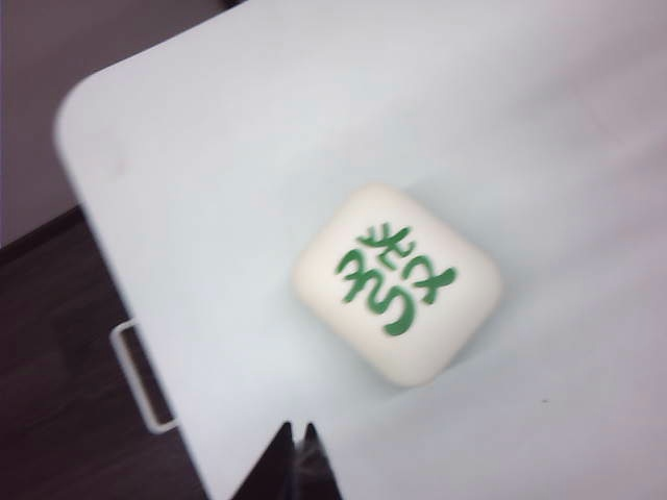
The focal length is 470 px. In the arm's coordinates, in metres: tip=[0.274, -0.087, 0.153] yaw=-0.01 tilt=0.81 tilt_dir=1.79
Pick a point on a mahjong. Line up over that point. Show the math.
Mahjong: pixel (396, 282)
Spot straight below the gripper: (401, 406)
Offset right in the picture ≈ 0.005 m
Offset up in the picture ≈ 0.062 m
Picture right, in the arm's axes = (cos(yaw), sin(yaw)) = (cos(-0.01), sin(-0.01)) = (1.000, -0.010)
Picture up, in the arm's axes = (-sin(yaw), cos(yaw)) = (0.010, 1.000)
Move = offset right · picture right + offset up · picture up = 0.005 · (1.000, -0.010) + 0.062 · (0.010, 1.000) = (0.006, 0.062) m
New position = tip + move = (0.274, -0.087) + (0.006, 0.062) = (0.280, -0.025) m
Distance to move = √(0.006² + 0.062²) = 0.062 m
Lined up to begin with (within 0.02 m)? 0.062 ≥ 0.02, so no
